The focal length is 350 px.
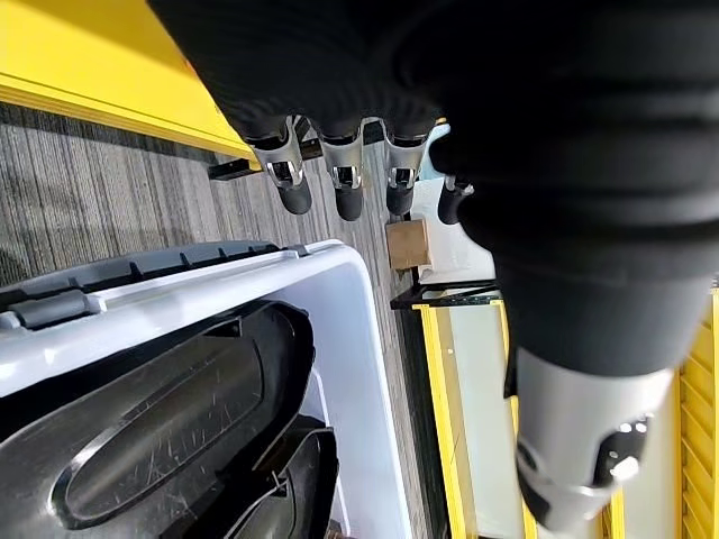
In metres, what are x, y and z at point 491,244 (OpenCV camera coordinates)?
(0.022, -0.008, 0.062)

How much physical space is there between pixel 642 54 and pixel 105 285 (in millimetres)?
203

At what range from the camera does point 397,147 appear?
0.458 ft

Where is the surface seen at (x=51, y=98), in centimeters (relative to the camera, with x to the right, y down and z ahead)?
(-31.6, -19.2, 35.0)

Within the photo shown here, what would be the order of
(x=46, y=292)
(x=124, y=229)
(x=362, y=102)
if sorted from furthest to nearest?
1. (x=124, y=229)
2. (x=46, y=292)
3. (x=362, y=102)

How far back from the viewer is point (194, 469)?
0.237m

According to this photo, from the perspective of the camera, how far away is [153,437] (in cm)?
21.3

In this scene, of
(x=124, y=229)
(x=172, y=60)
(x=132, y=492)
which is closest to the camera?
(x=132, y=492)

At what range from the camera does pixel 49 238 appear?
1.503 ft

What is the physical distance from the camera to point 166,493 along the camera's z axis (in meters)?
0.218

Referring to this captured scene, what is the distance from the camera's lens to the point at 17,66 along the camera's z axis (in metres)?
0.326

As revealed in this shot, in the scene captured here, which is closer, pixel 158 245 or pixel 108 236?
pixel 108 236

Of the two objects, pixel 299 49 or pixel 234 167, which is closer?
pixel 299 49

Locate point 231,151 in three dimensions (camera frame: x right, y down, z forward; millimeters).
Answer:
(-225, -231, 588)

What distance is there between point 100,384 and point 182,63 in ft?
1.668

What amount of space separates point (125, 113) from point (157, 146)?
21.1cm

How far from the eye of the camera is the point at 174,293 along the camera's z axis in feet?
0.565

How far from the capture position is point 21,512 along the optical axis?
14.8cm

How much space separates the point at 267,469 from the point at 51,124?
540 mm

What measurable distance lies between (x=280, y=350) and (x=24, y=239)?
37.4cm

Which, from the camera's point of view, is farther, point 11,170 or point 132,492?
point 11,170

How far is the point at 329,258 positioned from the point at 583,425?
0.884 feet

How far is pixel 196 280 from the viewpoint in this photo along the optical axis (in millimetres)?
195
